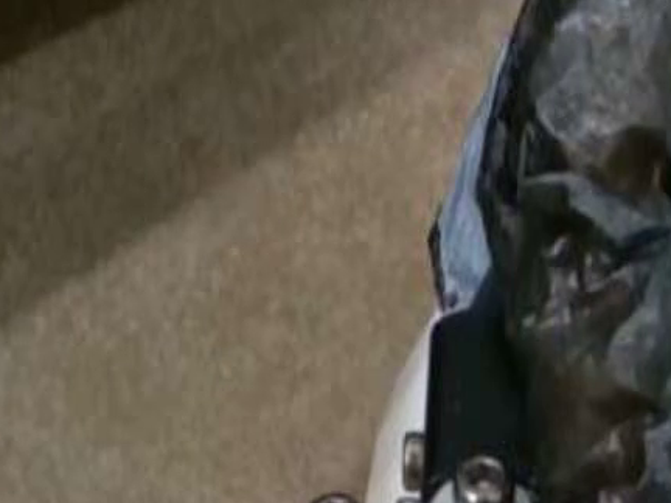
Query: What's the distance to point (129,30) from the camera position?
Result: Around 52.3 cm
Query: Estimate how far point (129,30) lies from point (5,435) in the physical scene.
Result: Around 20.8 cm
Query: what is distance of point (238,277) to the camera
Result: Around 45.8 cm
Query: Pick the nearer of point (117,61) and point (45,423).
Result: Point (45,423)
Query: what is distance of point (83,156) to the camera
Result: Around 48.4 cm
Query: Is the camera more than 19 cm away from point (27,391)? Yes or no?
Result: Yes
Query: Point (5,435) is less than 30 cm from camera, true? Yes or no?
Result: No
